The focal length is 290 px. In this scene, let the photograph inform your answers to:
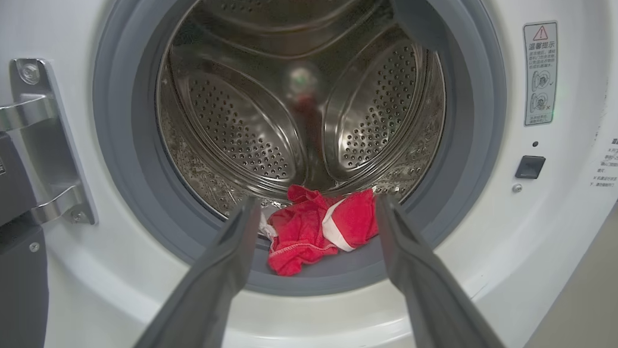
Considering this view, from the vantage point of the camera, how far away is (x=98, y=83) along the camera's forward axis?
0.699 feet

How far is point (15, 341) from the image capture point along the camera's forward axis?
20.0cm

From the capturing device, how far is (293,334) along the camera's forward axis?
34.2cm

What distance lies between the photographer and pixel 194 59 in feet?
1.810

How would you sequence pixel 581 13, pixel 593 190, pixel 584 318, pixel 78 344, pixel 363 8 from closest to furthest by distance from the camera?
1. pixel 581 13
2. pixel 593 190
3. pixel 78 344
4. pixel 363 8
5. pixel 584 318

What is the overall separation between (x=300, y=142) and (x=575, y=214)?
1.517ft

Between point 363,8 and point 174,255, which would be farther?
point 363,8

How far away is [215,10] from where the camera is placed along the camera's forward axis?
507mm

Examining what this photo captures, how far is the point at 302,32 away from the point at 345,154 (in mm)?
253

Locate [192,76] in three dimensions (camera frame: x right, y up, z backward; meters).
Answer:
(-0.227, 0.189, -0.569)

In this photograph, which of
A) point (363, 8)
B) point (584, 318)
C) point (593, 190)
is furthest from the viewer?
point (584, 318)

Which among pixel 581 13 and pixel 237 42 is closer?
pixel 581 13

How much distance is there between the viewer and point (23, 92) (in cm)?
20.9

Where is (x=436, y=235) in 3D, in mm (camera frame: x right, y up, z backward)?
(127, -61, -283)

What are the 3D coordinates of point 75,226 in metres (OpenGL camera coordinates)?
(-0.217, -0.049, -0.267)

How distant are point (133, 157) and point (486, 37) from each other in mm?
290

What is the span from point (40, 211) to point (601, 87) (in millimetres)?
445

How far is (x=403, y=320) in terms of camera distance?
0.333m

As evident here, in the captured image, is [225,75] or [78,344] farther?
[225,75]

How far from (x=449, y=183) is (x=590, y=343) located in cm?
69.4

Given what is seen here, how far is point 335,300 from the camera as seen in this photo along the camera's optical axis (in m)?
0.323

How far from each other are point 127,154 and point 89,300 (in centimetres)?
16.9

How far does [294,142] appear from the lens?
24.41 inches
